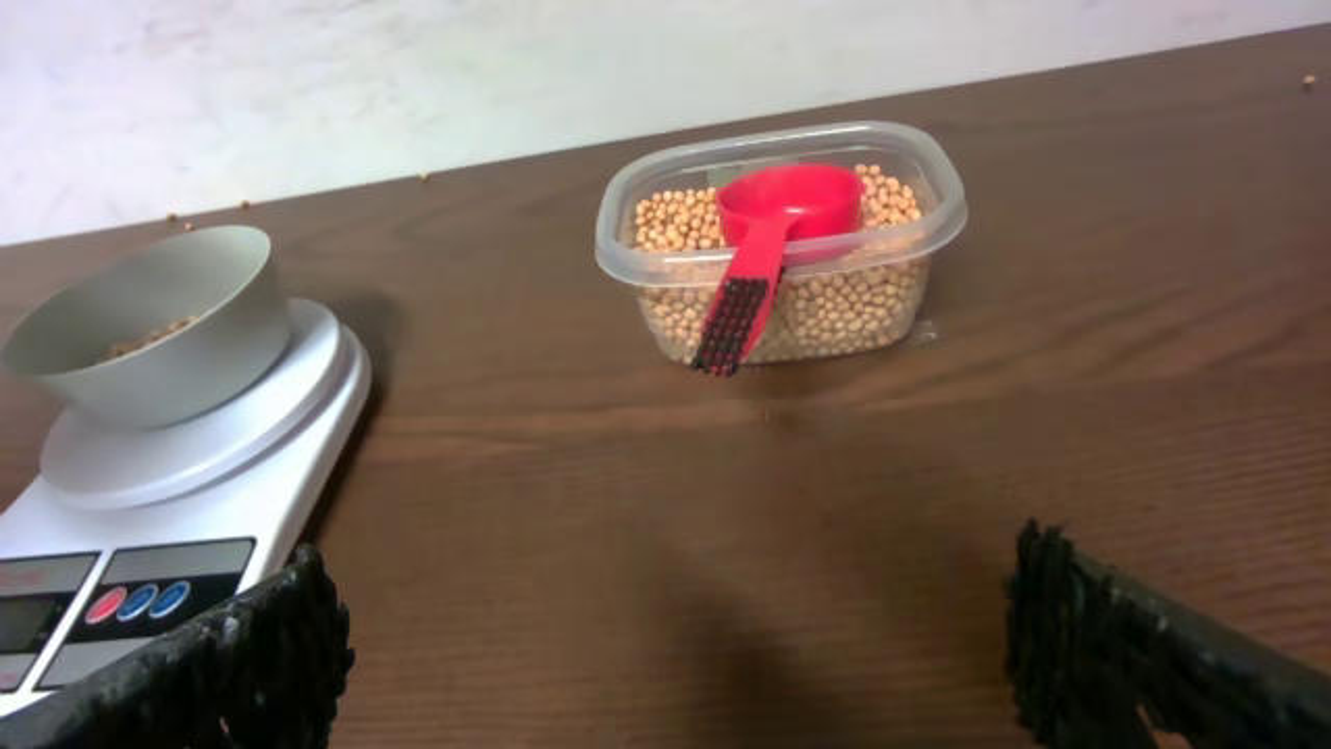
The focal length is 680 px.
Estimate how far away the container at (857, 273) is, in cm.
27.8
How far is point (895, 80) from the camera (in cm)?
54.3
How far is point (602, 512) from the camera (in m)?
0.278
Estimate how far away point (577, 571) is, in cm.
25.8
